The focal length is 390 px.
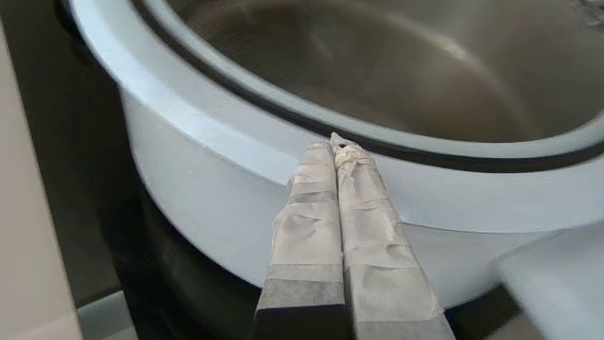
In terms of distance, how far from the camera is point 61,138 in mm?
268

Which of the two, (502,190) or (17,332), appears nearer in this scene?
(502,190)

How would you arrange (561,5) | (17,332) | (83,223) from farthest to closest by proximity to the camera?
(561,5), (83,223), (17,332)

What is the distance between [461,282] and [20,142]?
0.284 meters

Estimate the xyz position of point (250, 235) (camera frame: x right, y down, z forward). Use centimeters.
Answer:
(-2.4, 3.1, 18.3)

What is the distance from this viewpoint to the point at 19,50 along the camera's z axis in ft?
1.054

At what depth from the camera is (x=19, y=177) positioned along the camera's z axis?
244mm

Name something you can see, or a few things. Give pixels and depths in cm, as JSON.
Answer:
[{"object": "pot wall", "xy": [203, 195], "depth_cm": 18.2}]

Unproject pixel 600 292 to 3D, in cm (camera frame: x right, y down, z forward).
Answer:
(12.3, 5.1, 16.1)

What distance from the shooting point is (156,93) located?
0.473ft

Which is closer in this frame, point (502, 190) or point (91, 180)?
point (502, 190)

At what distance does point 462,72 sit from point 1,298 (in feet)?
1.226

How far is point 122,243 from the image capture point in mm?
226

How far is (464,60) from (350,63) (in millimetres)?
106

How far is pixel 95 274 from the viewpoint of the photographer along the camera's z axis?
0.212m

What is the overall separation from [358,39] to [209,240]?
0.834ft

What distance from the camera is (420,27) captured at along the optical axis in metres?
0.379

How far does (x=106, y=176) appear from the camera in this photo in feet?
0.835
